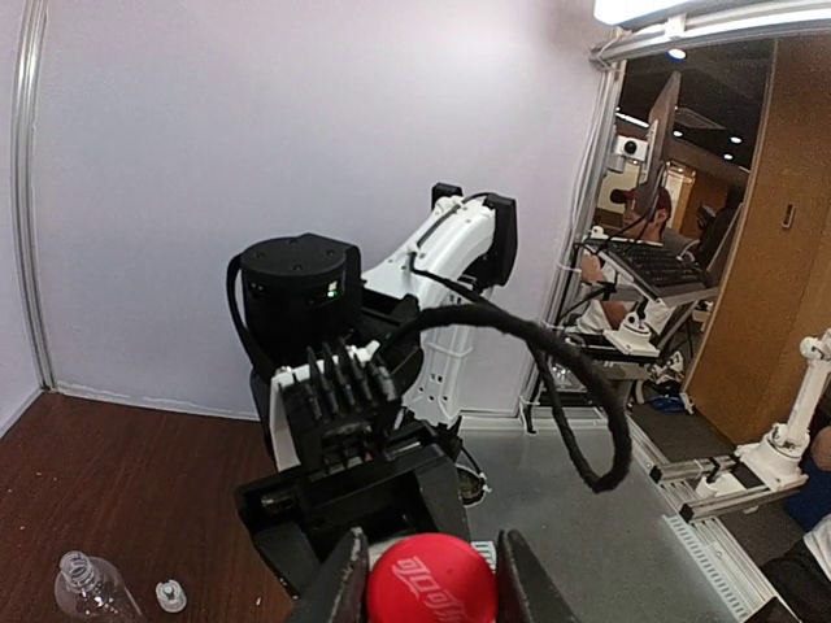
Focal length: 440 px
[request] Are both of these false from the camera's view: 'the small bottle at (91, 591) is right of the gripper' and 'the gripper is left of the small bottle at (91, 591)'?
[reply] Yes.
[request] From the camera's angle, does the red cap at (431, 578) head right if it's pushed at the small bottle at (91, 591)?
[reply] No.
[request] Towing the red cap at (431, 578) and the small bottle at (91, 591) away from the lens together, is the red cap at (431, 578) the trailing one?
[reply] Yes.
